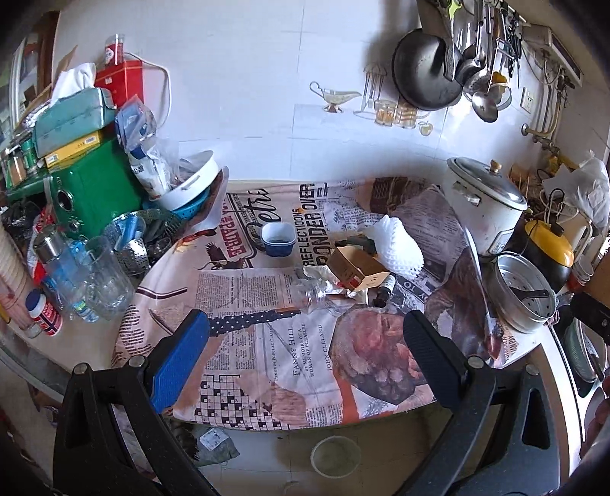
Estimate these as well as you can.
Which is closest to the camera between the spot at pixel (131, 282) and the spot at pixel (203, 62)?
the spot at pixel (131, 282)
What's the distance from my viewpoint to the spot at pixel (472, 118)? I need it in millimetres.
517 mm
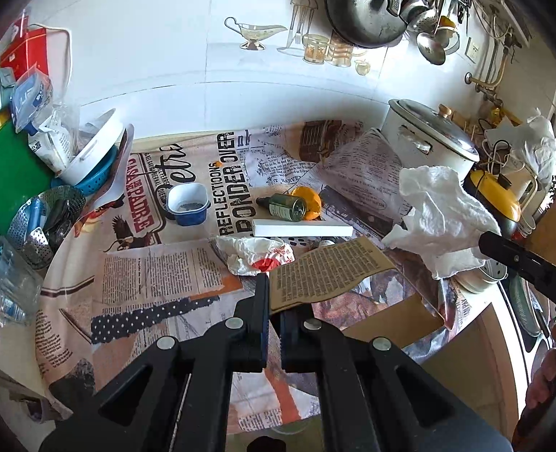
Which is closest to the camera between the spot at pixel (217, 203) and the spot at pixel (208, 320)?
the spot at pixel (208, 320)
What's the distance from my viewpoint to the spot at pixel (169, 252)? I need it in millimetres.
308 mm
